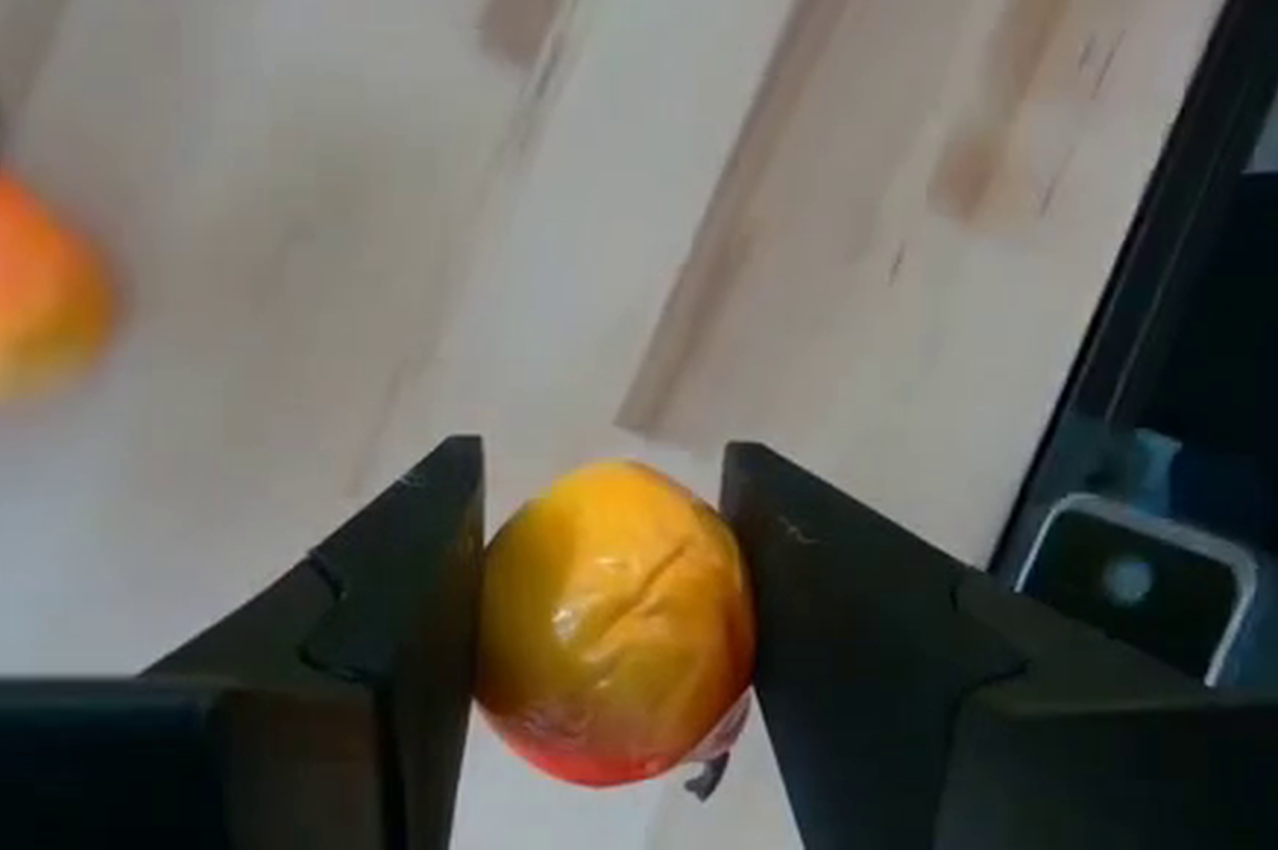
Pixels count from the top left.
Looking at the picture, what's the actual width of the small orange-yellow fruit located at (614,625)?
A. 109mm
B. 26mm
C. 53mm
B
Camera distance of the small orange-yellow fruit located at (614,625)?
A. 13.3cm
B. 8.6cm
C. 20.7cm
B
